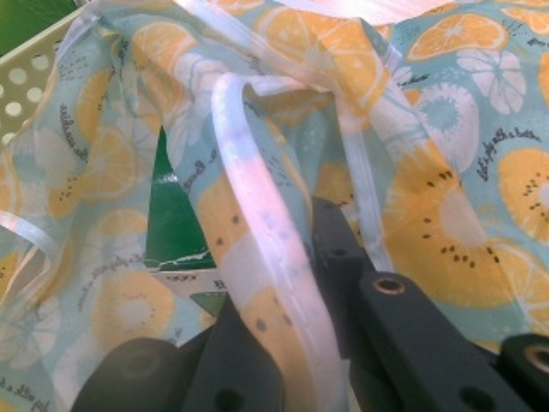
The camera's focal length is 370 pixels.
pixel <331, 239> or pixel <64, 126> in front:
Pixel <331, 239>.
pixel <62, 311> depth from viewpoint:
7.9 in.
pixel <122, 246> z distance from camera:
8.2 in.
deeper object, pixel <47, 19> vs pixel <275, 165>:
Pixel <47, 19>.
